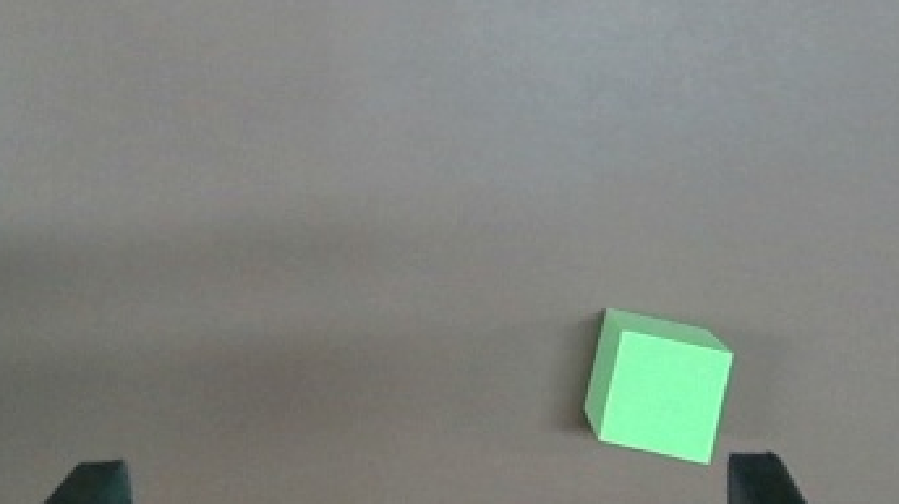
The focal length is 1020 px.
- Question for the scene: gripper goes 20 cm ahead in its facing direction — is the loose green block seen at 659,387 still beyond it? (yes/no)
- Yes.
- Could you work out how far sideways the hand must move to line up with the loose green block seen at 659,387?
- Right 9.8 cm.
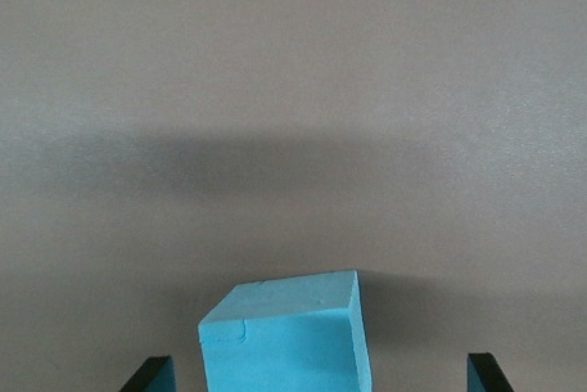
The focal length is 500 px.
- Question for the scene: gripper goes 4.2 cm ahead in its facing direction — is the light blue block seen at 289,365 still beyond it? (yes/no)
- No.
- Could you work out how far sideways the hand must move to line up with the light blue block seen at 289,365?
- Left 1.4 cm.
